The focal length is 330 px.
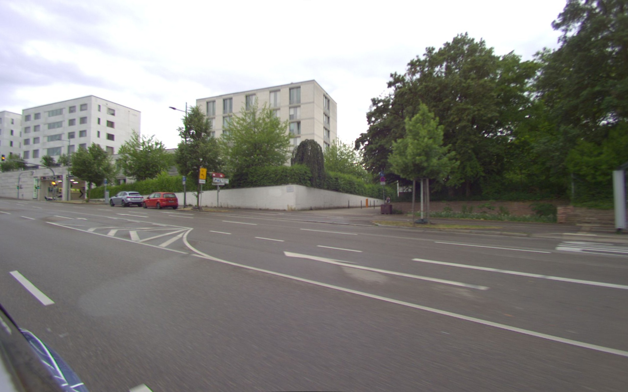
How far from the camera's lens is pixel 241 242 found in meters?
10.8

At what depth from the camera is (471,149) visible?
825 inches

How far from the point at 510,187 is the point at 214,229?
2135cm

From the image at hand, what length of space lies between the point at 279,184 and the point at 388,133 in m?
10.9

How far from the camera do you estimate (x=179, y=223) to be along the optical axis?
18.1 meters

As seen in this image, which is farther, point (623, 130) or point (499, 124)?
point (499, 124)

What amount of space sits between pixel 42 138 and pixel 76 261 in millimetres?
92910

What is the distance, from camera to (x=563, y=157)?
1756cm

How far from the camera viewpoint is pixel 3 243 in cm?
1045

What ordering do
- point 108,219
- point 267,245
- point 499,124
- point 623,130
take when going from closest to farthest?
point 267,245, point 623,130, point 108,219, point 499,124

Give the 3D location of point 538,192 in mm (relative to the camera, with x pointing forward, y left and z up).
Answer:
(22210, -15591, 158)

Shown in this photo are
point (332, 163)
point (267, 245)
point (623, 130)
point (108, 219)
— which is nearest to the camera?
point (267, 245)

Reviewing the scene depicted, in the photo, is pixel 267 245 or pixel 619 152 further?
pixel 619 152

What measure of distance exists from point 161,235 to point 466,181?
20.0 m

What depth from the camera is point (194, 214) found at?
86.0 ft

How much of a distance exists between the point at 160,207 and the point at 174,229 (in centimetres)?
1616

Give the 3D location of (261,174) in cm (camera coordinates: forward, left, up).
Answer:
(3158, 457, 188)

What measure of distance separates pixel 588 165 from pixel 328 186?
2344 centimetres

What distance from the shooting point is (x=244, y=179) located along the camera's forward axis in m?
32.9

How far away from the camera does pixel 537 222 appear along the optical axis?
18021 millimetres

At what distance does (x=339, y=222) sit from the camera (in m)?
18.8

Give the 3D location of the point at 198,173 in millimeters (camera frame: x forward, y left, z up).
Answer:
(26561, 8978, 1672)
